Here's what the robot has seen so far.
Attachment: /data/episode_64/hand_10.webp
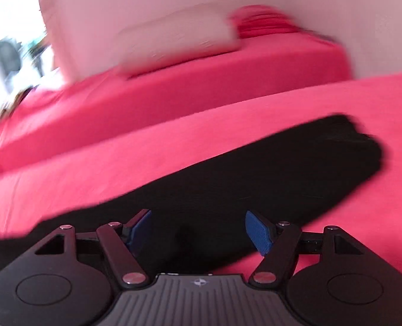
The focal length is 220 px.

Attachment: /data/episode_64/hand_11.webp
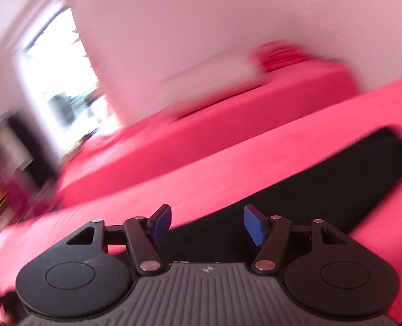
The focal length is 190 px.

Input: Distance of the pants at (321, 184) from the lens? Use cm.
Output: ~18.8 cm
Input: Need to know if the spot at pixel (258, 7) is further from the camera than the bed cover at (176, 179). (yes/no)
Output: yes
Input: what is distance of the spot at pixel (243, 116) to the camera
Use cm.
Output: ~75.1 cm
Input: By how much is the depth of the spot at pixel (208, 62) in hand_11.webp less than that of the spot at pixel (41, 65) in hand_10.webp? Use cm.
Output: 172.3 cm
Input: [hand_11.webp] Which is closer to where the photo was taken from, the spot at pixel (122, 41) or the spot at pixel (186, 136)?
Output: the spot at pixel (186, 136)
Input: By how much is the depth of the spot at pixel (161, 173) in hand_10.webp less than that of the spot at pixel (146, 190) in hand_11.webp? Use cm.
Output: 13.9 cm
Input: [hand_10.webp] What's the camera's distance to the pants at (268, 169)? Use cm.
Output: ~21.0 cm
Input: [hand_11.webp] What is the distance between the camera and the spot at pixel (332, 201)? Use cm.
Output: ~16.5 cm
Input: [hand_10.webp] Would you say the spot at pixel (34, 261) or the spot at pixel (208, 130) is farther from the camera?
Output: the spot at pixel (208, 130)
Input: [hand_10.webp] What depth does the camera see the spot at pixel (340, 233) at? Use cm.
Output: ~7.8 cm
